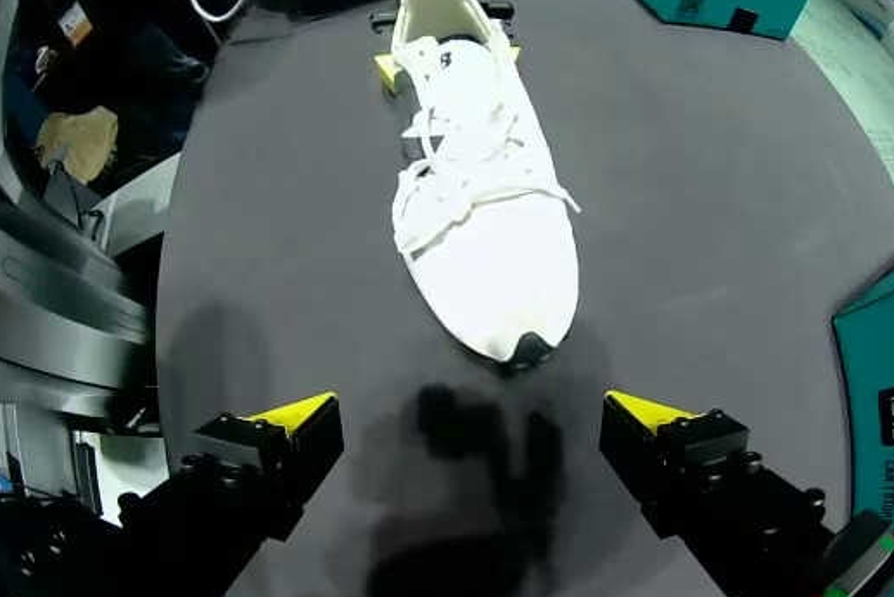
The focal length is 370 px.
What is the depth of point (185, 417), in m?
0.219
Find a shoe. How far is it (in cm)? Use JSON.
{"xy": [485, 241], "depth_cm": 19.1}
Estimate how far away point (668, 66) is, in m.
0.317
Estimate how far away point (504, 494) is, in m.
0.198
